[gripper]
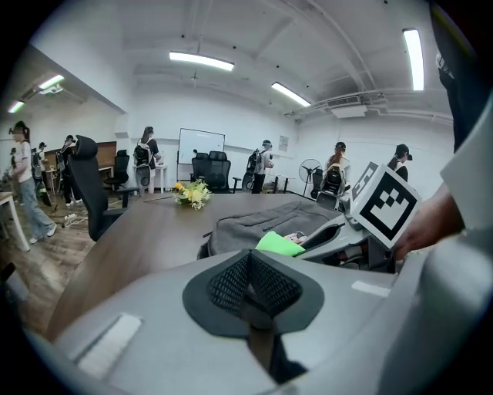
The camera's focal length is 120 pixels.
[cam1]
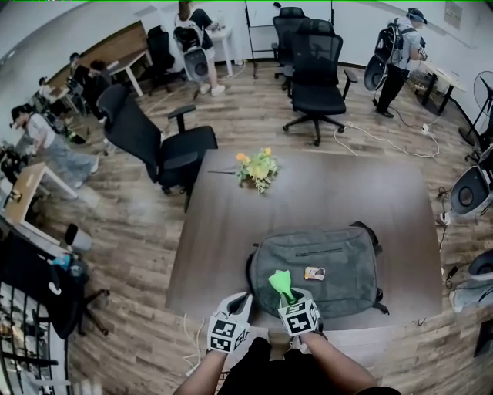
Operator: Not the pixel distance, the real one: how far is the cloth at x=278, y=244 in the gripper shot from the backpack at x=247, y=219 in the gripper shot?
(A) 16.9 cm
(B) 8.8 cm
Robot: (A) 16.9 cm
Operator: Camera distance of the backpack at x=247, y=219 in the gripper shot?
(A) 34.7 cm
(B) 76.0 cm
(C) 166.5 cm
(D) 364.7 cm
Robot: (A) 34.7 cm
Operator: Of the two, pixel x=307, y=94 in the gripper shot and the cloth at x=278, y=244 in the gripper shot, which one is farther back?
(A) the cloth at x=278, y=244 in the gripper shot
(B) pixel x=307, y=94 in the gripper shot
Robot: (B) pixel x=307, y=94 in the gripper shot
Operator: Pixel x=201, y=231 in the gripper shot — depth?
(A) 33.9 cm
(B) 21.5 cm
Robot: (A) 33.9 cm
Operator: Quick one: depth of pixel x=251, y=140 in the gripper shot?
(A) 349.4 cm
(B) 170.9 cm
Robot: (A) 349.4 cm
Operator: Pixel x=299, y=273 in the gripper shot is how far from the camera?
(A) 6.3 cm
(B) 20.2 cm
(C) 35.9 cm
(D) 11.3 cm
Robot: (A) 6.3 cm
